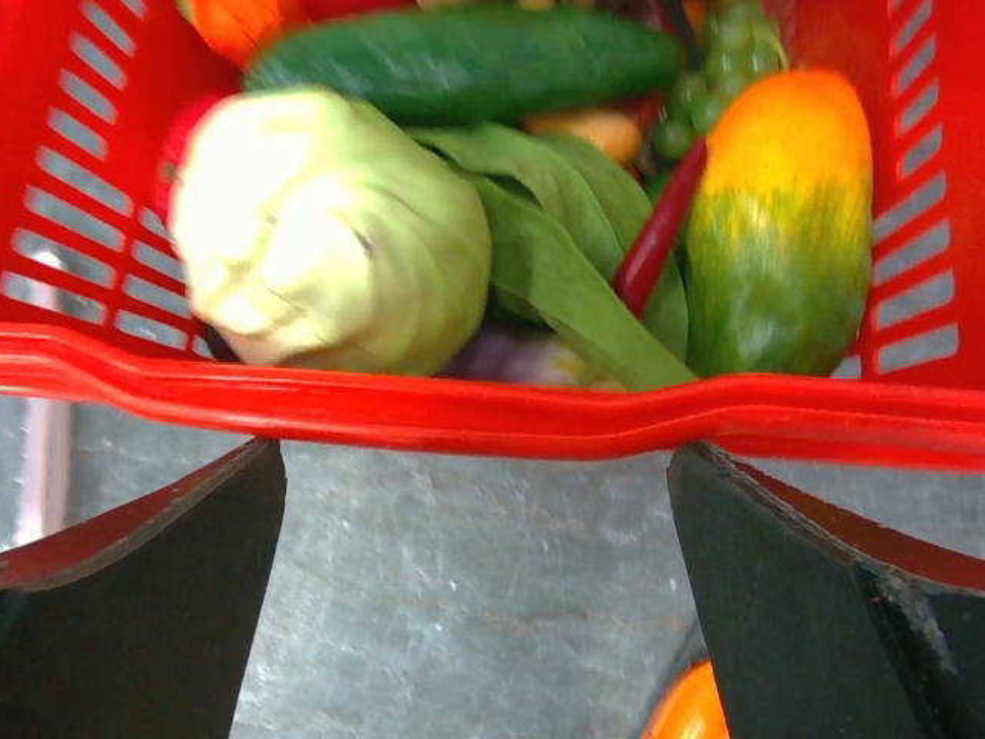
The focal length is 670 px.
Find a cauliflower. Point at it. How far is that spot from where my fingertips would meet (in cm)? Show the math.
Where the fingertips would meet: at (476, 446), depth ≈ 15.0 cm
Cauliflower: at (327, 231), depth ≈ 17.0 cm
Ahead = object depth − fingertip depth = 17.0 − 15.0 = 2.0 cm
Right of the fingertips ≈ -3.8 cm
Down from the fingertips ≈ -5.3 cm
Total distance = √(ahead² + right² + down²) = √(2.0² + (-3.8)² + (-5.3)²) = 6.8 cm
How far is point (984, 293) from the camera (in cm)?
17.1
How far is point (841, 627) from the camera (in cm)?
7.8
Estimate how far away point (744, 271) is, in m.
0.212
